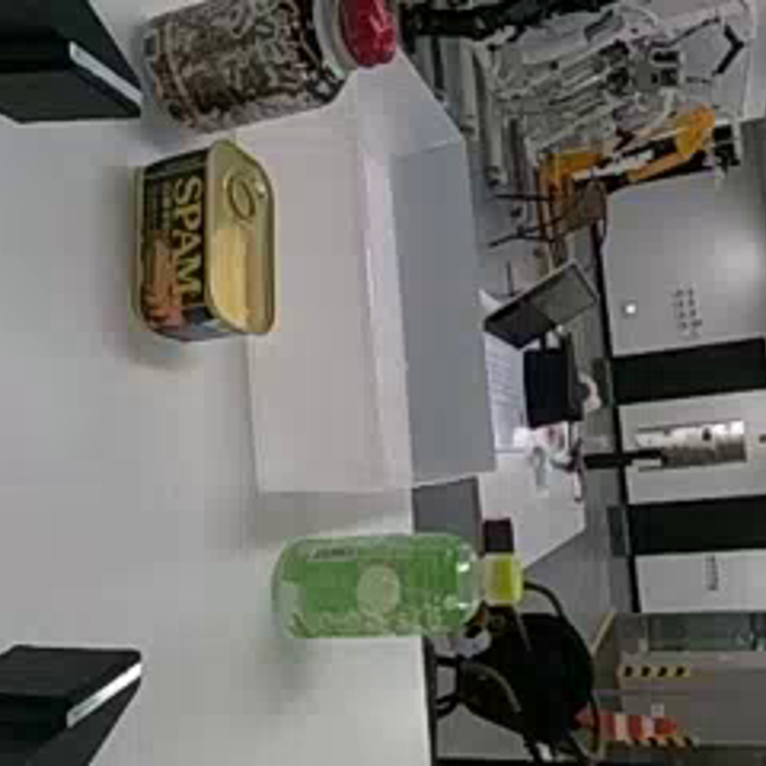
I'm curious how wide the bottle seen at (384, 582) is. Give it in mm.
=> Around 59 mm
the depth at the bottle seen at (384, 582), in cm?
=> Around 42.5 cm
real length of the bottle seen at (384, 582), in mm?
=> Around 155 mm
